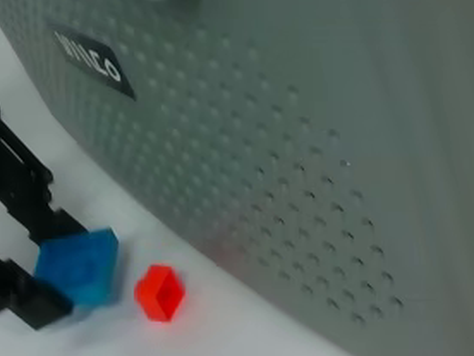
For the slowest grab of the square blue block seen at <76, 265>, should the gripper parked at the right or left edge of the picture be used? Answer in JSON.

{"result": "right"}

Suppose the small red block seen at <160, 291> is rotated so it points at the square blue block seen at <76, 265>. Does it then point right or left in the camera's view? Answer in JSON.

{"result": "left"}

